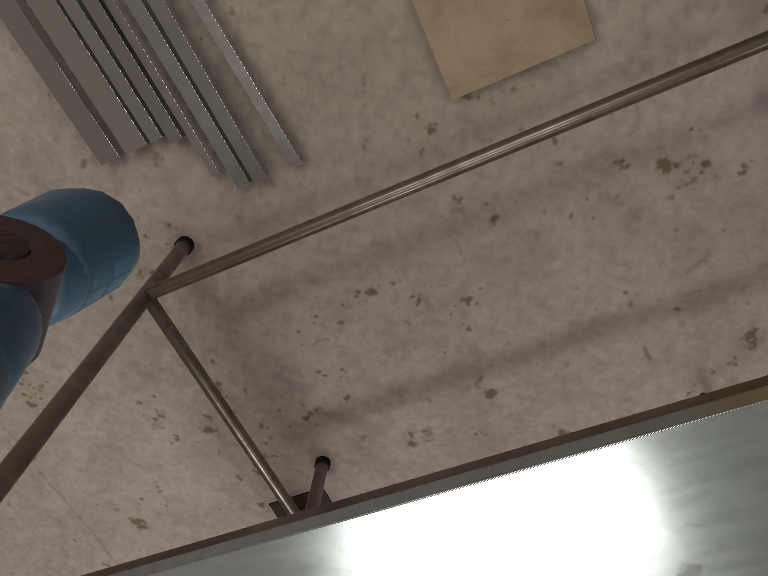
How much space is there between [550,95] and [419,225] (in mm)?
314

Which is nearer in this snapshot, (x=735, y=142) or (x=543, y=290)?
(x=735, y=142)

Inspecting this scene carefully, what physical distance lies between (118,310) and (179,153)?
368 mm

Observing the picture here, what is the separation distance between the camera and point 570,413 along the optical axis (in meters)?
1.482

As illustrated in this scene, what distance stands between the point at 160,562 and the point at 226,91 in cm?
89.8

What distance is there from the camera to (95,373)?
3.303 ft

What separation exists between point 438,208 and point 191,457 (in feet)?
2.642

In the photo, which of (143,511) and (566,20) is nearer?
(566,20)

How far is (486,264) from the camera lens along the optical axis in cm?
134.2

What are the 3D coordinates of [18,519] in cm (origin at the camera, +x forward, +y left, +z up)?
(177.2, 88.2, -55.8)

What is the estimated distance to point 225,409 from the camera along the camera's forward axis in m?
1.289

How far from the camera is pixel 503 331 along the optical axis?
1.405m

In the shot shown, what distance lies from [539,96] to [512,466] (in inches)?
34.68

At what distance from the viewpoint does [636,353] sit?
4.601 feet

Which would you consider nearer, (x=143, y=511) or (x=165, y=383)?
(x=165, y=383)

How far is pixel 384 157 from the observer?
4.144ft

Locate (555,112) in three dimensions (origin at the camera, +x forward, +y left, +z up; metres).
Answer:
(1.201, -0.280, 0.287)

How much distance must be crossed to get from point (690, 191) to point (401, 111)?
1.664 feet

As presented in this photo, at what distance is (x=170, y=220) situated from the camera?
53.40 inches

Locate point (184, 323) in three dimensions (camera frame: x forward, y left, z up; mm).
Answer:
(1461, 397, -71)

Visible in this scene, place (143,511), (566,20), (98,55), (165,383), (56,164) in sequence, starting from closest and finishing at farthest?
(566,20), (98,55), (56,164), (165,383), (143,511)

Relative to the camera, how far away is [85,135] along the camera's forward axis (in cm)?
126.6

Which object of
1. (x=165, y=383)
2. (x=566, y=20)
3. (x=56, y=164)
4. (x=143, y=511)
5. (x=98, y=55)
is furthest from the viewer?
(x=143, y=511)
